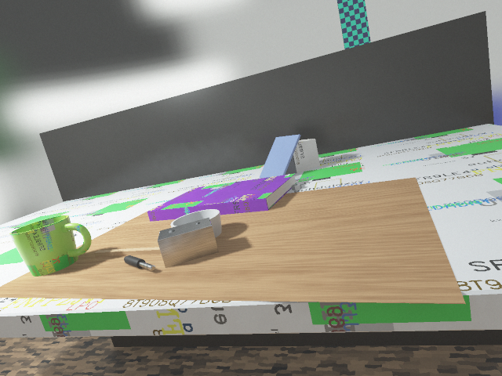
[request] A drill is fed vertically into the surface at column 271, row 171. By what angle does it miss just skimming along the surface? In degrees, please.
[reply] 40 deg
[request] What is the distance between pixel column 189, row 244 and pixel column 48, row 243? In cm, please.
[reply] 20.8 centimeters
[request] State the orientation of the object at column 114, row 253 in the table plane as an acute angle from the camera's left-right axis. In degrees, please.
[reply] 23 deg
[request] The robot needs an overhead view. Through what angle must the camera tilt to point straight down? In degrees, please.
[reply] 79 deg
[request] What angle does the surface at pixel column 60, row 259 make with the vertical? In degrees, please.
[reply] 8 deg
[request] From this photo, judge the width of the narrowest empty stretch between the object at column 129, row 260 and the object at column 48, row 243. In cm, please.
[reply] 6.9 centimeters
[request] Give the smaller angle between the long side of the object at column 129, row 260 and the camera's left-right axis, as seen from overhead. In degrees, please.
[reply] 45 deg
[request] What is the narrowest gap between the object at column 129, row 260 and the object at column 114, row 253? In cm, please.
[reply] 2.0 centimeters
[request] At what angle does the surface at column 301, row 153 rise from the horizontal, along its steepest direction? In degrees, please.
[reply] 90 deg
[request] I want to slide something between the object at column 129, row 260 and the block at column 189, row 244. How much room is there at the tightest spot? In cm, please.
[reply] 1.0 centimeters
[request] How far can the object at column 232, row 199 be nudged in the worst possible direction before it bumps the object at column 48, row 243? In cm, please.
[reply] 14.1 centimeters
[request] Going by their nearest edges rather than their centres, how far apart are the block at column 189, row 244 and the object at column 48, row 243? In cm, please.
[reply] 11.5 centimeters
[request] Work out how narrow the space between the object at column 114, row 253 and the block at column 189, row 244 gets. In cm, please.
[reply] 1.0 centimeters
